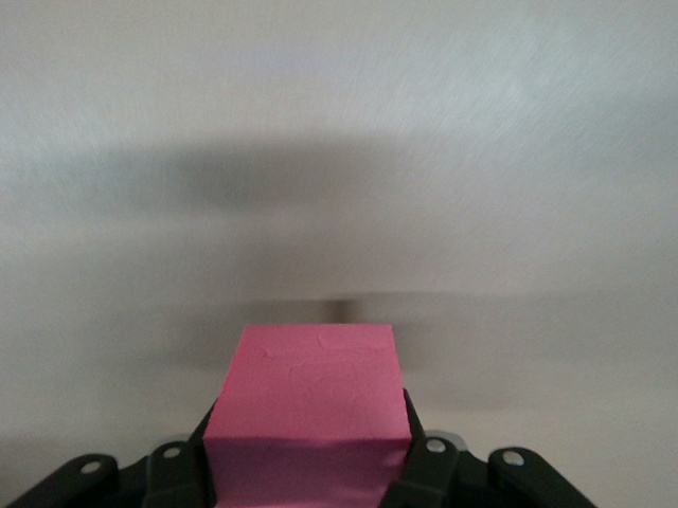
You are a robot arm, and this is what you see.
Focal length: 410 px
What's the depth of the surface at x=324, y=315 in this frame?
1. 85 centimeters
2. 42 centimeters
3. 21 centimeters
3
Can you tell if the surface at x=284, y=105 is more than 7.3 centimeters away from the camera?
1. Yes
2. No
1
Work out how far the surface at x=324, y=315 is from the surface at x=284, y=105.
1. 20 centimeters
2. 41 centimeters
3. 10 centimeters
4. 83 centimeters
3
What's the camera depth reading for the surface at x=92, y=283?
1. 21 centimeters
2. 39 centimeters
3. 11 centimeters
1
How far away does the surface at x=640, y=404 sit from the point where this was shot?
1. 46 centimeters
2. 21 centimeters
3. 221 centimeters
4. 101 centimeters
2
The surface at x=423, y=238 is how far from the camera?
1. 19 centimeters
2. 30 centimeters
1
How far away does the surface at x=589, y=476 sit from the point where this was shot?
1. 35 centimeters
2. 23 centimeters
2
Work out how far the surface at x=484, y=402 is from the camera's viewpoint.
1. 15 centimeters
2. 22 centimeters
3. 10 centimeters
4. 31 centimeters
2
